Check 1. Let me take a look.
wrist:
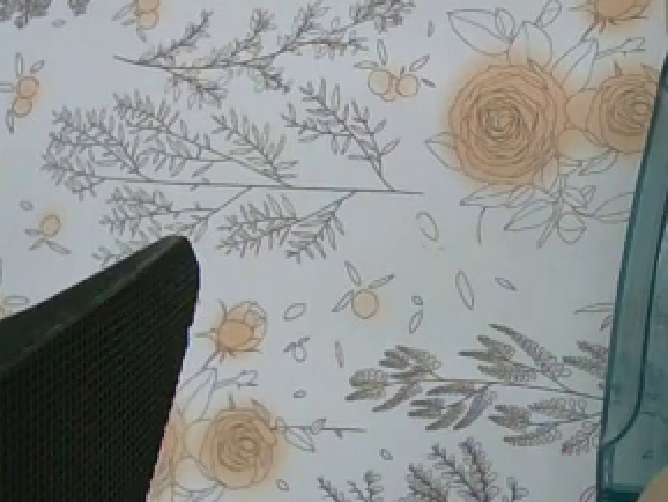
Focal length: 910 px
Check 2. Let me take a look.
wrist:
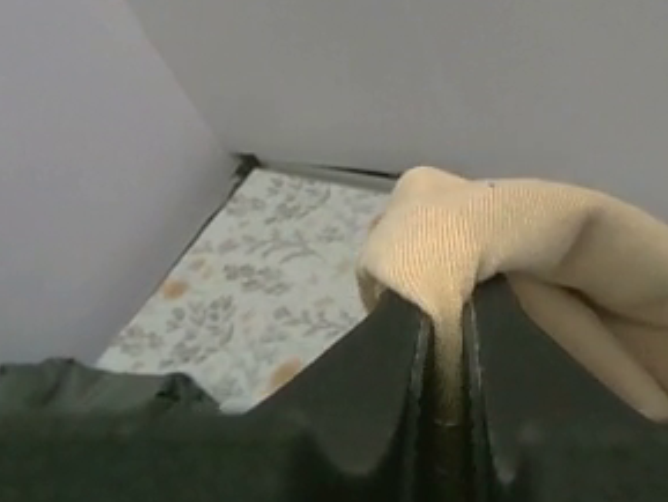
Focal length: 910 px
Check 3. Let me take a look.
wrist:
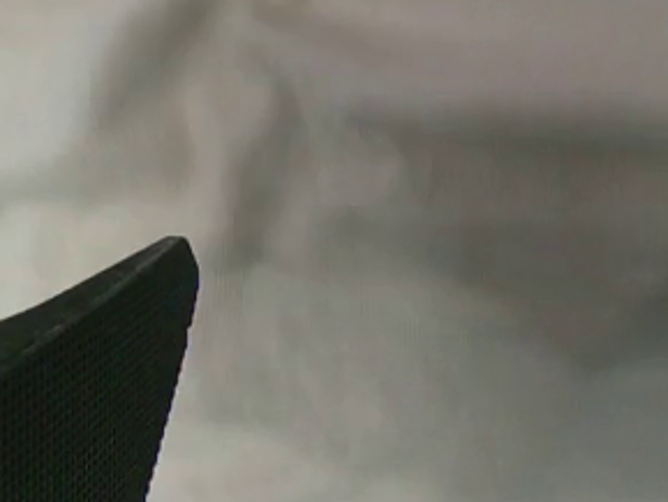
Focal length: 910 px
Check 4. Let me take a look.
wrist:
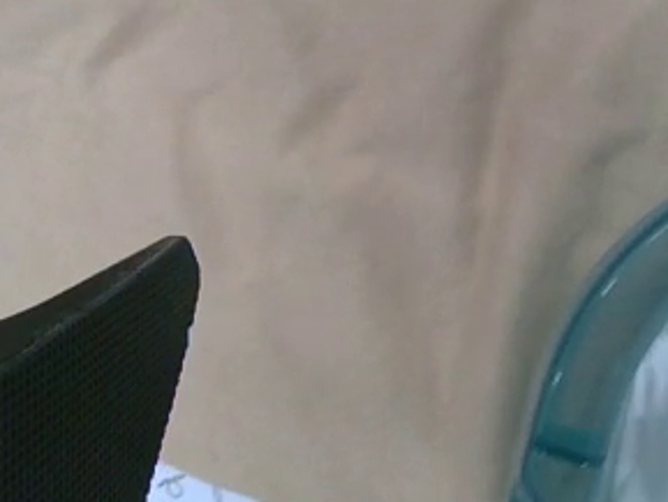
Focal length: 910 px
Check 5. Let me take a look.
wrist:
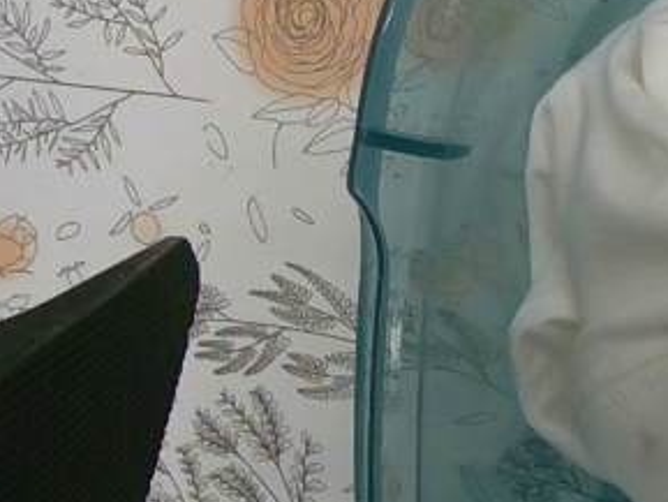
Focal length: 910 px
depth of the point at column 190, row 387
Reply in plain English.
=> It's 27 cm away.
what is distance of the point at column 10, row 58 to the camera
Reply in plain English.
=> 28 cm from the camera.
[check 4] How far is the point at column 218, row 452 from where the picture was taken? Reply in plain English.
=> Maybe 31 cm.
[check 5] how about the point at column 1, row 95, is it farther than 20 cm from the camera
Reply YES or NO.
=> YES.
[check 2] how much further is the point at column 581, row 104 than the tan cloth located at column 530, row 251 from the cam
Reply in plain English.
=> Approximately 67 cm.
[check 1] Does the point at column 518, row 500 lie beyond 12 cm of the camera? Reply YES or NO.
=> YES.
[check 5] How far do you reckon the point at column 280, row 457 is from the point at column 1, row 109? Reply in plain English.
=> Best guess: 13 cm.
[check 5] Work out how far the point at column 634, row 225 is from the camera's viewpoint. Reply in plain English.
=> Estimated at 16 cm.
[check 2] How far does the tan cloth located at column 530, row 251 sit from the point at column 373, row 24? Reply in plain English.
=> It comes to 77 cm.
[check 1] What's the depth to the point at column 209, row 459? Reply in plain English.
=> That's 33 cm.
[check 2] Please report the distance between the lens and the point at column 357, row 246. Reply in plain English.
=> The camera is 101 cm from the point at column 357, row 246.
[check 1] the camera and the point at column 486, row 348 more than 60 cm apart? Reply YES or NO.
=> NO.
